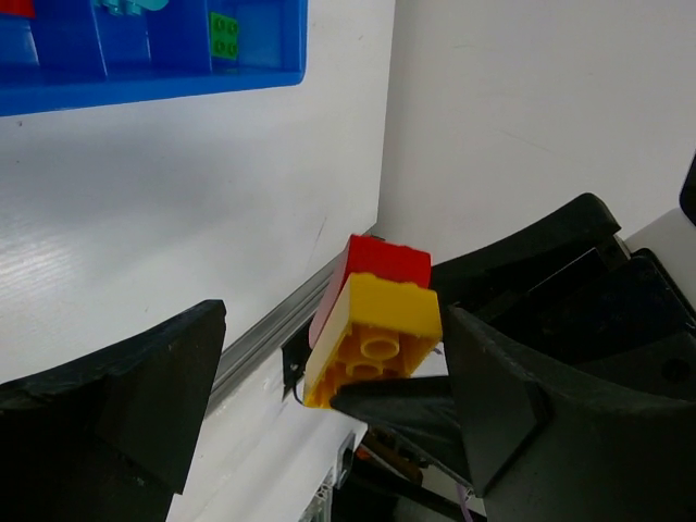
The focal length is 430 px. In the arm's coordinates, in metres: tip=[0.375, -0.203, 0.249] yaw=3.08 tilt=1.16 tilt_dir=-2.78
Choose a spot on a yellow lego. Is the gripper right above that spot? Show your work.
Yellow lego: pixel (374, 332)
Where the gripper would land: (330, 312)
Offset right in the image ≈ -0.003 m
Offset up in the image ≈ -0.001 m
Image right, in the arm's axes = (cos(yaw), sin(yaw)) = (cos(3.08), sin(3.08)) = (-0.998, 0.062)
Image up, in the arm's axes = (-sin(yaw), cos(yaw)) = (-0.062, -0.998)
Move = offset right × image right + offset up × image up = -0.003 × (-0.998, 0.062) + (-0.001) × (-0.062, -0.998) = (0.003, 0.001) m
Goal = tip + move = (0.375, -0.203) + (0.003, 0.001) = (0.378, -0.202) m
Length of the move = √(0.003² + 0.001²) = 0.003 m
Lined up (within 0.02 m)? 0.003 < 0.02, so yes
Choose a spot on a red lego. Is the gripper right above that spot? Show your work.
Red lego: pixel (381, 258)
Where the gripper would land: (330, 312)
Offset right in the image ≈ 0.022 m
Offset up in the image ≈ 0.012 m
Image right, in the arm's axes = (cos(yaw), sin(yaw)) = (cos(3.08), sin(3.08)) = (-0.998, 0.062)
Image up, in the arm's axes = (-sin(yaw), cos(yaw)) = (-0.062, -0.998)
Move = offset right × image right + offset up × image up = 0.022 × (-0.998, 0.062) + 0.012 × (-0.062, -0.998) = (-0.023, -0.011) m
Goal = tip + move = (0.375, -0.203) + (-0.023, -0.011) = (0.352, -0.214) m
Length of the move = √((-0.023)² + (-0.011)²) = 0.025 m
Lined up (within 0.02 m)? 0.025 ≥ 0.02, so no
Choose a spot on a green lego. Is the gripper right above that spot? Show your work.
Green lego: pixel (224, 34)
Where the gripper would land: (330, 312)
Offset right in the image ≈ 0.205 m (measured in the arm's xy plane; from this camera angle, the point appears left of the landing spot)
Offset up in the image ≈ 0.085 m
Image right, in the arm's axes = (cos(yaw), sin(yaw)) = (cos(3.08), sin(3.08)) = (-0.998, 0.062)
Image up, in the arm's axes = (-sin(yaw), cos(yaw)) = (-0.062, -0.998)
Move = offset right × image right + offset up × image up = 0.205 × (-0.998, 0.062) + 0.085 × (-0.062, -0.998) = (-0.210, -0.072) m
Goal = tip + move = (0.375, -0.203) + (-0.210, -0.072) = (0.165, -0.275) m
Length of the move = √((-0.210)² + (-0.072)²) = 0.222 m
Lined up (within 0.02 m)? 0.222 ≥ 0.02, so no
